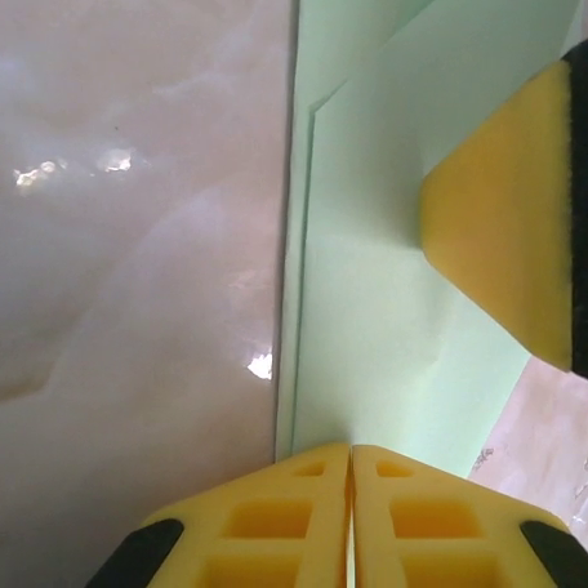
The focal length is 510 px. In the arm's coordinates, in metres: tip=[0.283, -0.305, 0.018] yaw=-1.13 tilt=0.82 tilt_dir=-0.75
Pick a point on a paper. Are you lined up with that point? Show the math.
Paper: pixel (405, 369)
Going straight down, the gripper lands at: (338, 460)
Offset right in the image ≈ 0.018 m
Offset up in the image ≈ 0.014 m
Image right, in the arm's axes = (cos(yaw), sin(yaw)) = (cos(-1.13), sin(-1.13)) = (0.427, -0.904)
Image up, in the arm's axes = (-sin(yaw), cos(yaw)) = (0.904, 0.427)
Move = offset right · image right + offset up · image up = 0.018 · (0.427, -0.904) + 0.014 · (0.904, 0.427) = (0.020, -0.010) m
Goal = tip + move = (0.283, -0.305) + (0.020, -0.010) = (0.303, -0.315) m
Length of the move = √(0.020² + (-0.010)²) = 0.022 m
Lined up (within 0.02 m)? 0.022 ≥ 0.02, so no
